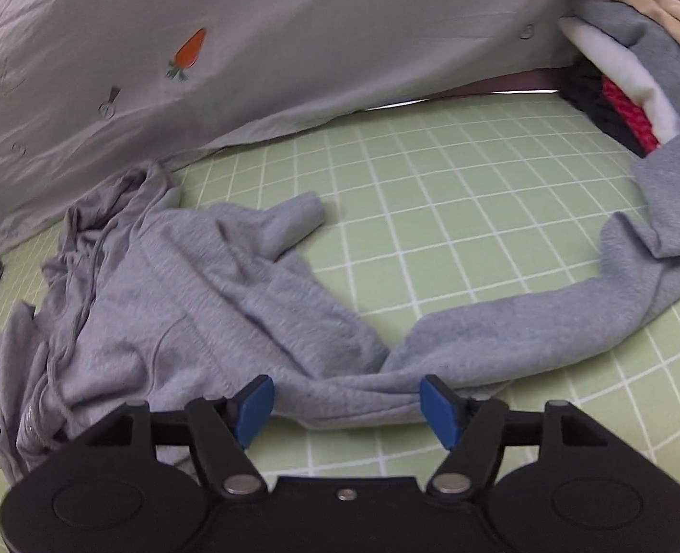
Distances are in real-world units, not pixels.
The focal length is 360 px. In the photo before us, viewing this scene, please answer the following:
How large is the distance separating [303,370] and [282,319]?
0.033m

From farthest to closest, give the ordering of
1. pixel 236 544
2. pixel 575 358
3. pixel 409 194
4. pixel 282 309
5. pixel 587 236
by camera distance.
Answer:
pixel 409 194, pixel 587 236, pixel 282 309, pixel 575 358, pixel 236 544

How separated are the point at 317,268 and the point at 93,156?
1.325 feet

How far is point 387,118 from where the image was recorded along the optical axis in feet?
1.356

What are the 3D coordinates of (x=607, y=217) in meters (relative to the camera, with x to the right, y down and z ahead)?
(0.230, -0.054, 0.240)

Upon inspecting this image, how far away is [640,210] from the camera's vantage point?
0.237 metres

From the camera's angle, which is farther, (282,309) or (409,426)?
(282,309)

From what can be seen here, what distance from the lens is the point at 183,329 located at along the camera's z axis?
0.185 m

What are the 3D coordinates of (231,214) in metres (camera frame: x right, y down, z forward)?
(-0.090, -0.052, 0.283)

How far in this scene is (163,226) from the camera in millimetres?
248

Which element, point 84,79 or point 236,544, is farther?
point 84,79

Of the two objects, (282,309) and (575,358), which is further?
(282,309)

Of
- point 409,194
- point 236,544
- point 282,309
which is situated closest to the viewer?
point 236,544

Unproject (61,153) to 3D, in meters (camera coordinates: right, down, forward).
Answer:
(-0.416, -0.189, 0.386)

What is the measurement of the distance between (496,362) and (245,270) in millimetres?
166

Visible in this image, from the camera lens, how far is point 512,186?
28.6 cm

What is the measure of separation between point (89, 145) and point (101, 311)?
1.082 ft

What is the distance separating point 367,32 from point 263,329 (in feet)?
1.105

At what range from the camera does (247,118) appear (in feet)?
1.327

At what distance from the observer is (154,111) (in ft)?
1.212

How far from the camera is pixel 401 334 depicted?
21.4 cm

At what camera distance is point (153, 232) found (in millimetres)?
243

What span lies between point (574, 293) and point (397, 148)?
0.244m
